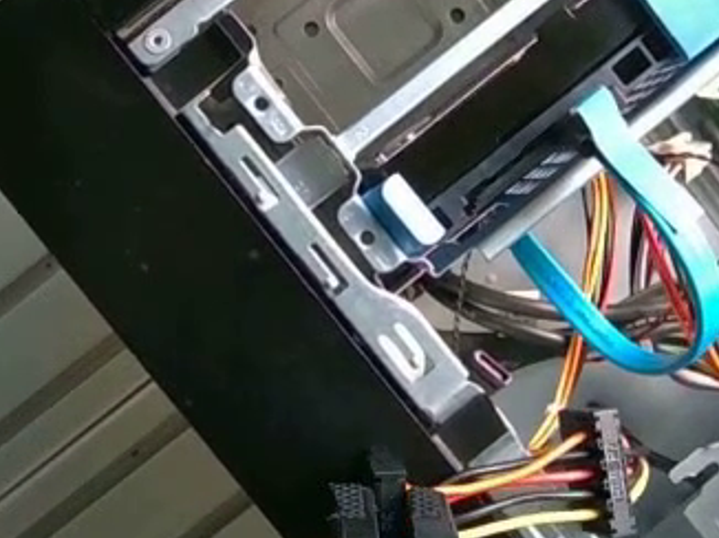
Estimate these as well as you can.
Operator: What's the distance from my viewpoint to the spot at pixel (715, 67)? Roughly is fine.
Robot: 20 cm
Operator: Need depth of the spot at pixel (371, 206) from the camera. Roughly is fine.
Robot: 19 cm
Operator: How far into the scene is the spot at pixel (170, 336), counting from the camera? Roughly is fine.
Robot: 17 cm
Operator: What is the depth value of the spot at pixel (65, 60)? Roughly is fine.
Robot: 16 cm
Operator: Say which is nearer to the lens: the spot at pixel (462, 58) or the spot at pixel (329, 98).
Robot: The spot at pixel (462, 58)
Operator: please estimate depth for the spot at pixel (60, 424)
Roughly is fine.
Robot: 35 cm
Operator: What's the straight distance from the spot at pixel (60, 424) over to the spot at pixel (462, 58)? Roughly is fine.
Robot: 24 cm
